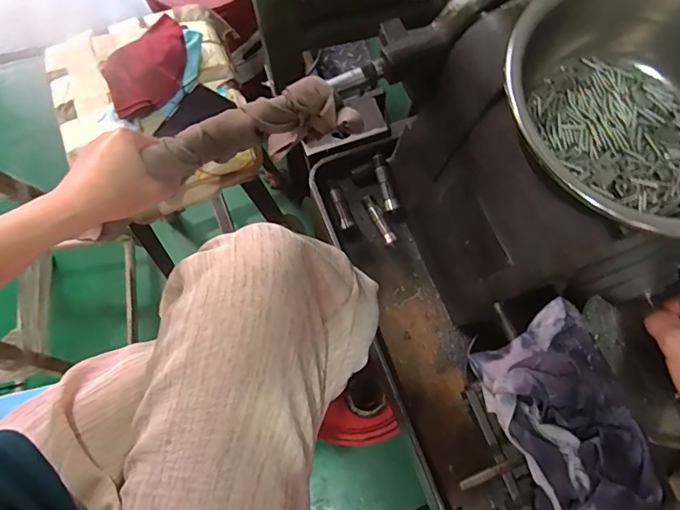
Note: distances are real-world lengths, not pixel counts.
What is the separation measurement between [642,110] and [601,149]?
0.047m

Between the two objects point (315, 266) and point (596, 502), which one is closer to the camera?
point (596, 502)

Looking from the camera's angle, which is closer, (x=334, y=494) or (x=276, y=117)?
(x=276, y=117)

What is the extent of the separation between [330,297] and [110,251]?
1074 mm

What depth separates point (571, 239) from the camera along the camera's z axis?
1.115 ft

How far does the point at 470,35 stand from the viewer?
1.224 ft

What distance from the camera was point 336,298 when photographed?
41.1 centimetres

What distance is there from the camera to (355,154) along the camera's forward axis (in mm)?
605

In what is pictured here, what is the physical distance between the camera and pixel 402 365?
0.565 m

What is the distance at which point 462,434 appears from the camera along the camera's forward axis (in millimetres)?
524

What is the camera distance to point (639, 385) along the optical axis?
1.277 ft

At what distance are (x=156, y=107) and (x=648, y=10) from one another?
1.837ft

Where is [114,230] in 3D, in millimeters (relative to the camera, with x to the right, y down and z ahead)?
(-211, -23, 438)

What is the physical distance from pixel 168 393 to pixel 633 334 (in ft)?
1.242

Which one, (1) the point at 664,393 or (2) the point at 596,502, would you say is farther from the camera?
(1) the point at 664,393

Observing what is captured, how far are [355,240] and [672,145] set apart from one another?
1.151 feet

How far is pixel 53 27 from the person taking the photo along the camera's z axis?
69.59 inches

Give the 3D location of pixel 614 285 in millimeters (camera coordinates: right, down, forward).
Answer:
(197, 22, 336)

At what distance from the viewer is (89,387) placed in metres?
0.395

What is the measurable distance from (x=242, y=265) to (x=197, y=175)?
1.039 feet

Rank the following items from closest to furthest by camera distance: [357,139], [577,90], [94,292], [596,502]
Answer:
[596,502]
[577,90]
[357,139]
[94,292]

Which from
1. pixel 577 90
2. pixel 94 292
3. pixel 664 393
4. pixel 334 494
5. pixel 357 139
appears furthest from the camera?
pixel 94 292

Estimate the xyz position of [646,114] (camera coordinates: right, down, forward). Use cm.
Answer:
(21.9, -10.1, 33.2)
